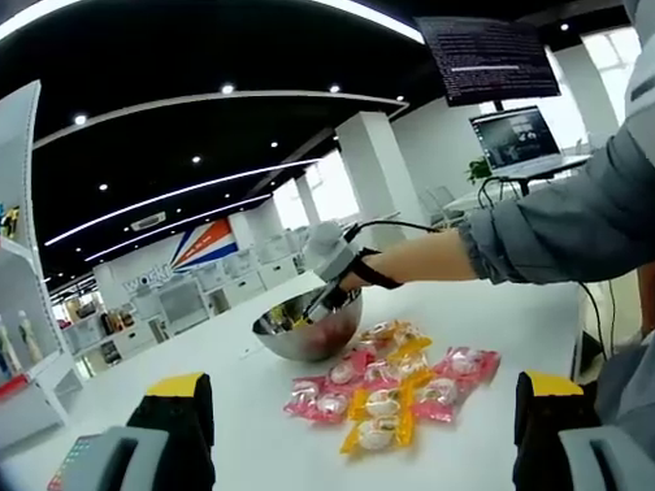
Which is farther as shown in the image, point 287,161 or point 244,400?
point 287,161

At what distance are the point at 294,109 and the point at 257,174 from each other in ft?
7.523

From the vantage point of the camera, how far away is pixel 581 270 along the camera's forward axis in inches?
8.09

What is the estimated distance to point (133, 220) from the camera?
17.047 feet

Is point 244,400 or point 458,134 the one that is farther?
point 458,134

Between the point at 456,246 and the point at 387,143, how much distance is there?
4.617 m

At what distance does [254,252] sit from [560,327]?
2.626m

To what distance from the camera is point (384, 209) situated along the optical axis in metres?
4.489

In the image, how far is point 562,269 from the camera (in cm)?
22.5

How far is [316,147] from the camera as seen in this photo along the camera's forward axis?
5.702 m

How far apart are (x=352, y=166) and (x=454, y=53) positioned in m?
4.154

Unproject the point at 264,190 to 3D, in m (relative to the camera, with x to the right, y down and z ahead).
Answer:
(-1.547, -1.325, 6.461)

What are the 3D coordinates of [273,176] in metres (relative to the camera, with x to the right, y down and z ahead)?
(-1.254, -1.571, 6.059)

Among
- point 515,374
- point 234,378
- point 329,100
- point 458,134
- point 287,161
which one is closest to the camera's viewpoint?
point 515,374

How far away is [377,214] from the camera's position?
462.2cm

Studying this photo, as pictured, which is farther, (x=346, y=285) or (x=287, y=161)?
(x=287, y=161)

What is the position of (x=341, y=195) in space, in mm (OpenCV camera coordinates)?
(277, -1051, 5718)

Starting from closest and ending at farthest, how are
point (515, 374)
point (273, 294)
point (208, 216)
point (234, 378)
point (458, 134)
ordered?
point (515, 374)
point (234, 378)
point (273, 294)
point (458, 134)
point (208, 216)

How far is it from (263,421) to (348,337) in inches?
7.43

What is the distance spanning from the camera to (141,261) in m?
6.661

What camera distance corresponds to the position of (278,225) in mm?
6456

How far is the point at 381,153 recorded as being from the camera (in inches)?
171.71

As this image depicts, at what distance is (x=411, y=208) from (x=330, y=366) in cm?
441.8
